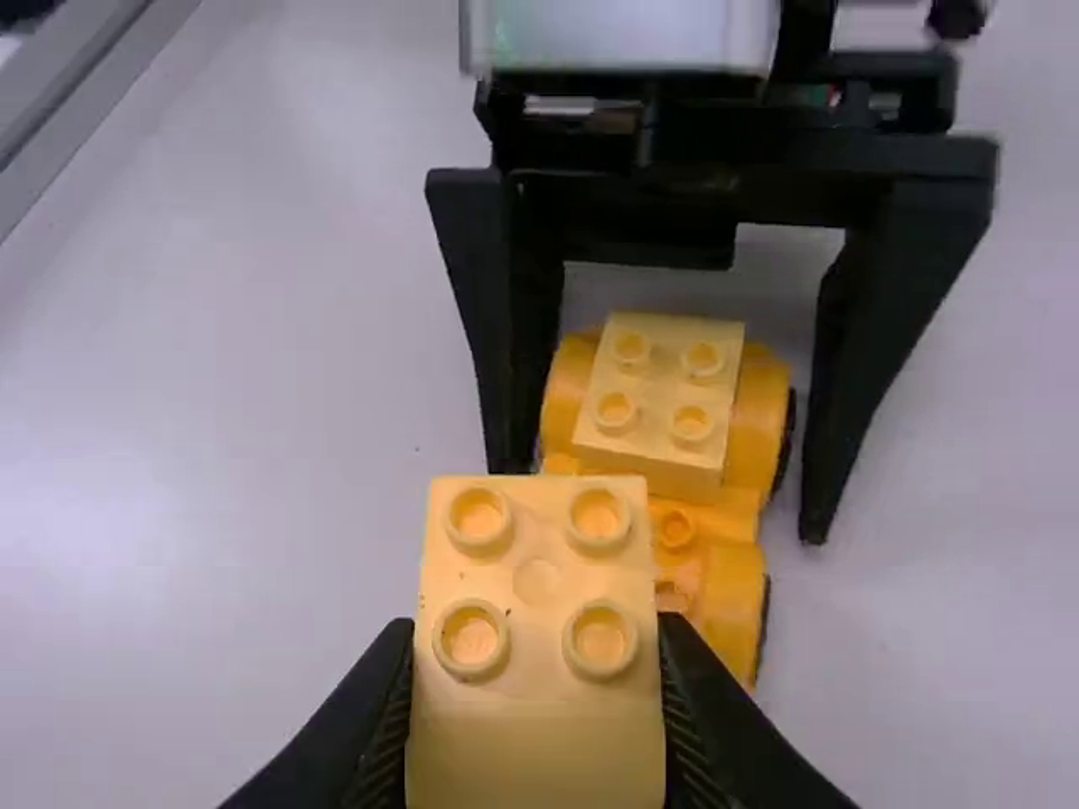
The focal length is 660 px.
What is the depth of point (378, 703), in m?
0.07
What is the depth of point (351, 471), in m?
0.19
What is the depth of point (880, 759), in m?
0.14
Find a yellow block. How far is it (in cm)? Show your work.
Position in the image: (536, 712)
Edges: (415, 642), (656, 642)
Apparent size = 656 - 415 = 241 px
True size ≈ 3.1 cm
Distance from the camera = focal length * true size / apparent size = 660 * 3.1 / 241 = 8.5 cm
